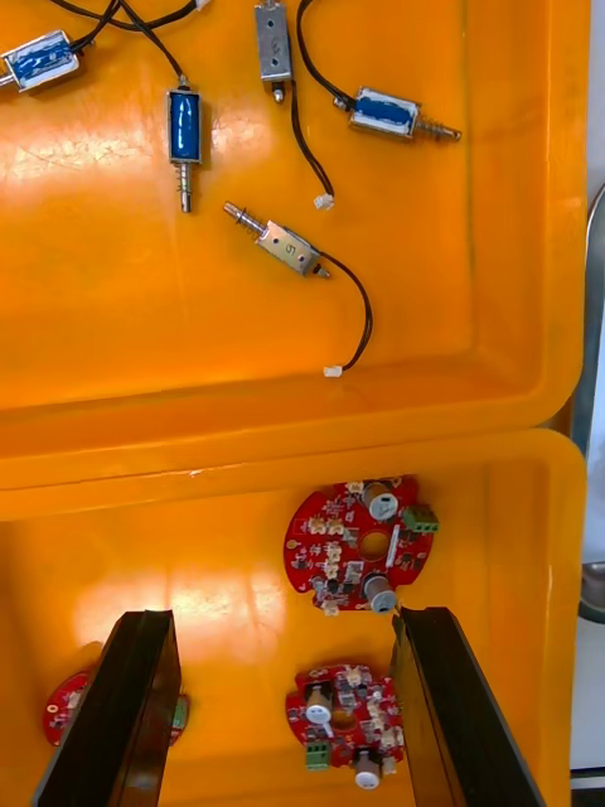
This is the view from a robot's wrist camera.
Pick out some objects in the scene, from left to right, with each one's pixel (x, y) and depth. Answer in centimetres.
- small metal solenoid: [49, 57]; 21.6 cm
- red circuit board: [62, 704]; 31.3 cm
- orange plastic bin: [138, 333]; 26.5 cm
- small metal solenoid: [184, 105]; 22.2 cm
- orange plastic bin: [203, 545]; 29.8 cm
- small metal solenoid: [274, 47]; 21.5 cm
- small metal solenoid: [293, 250]; 24.2 cm
- red circuit board: [323, 544]; 28.4 cm
- red circuit board: [367, 715]; 32.2 cm
- small metal solenoid: [373, 110]; 22.3 cm

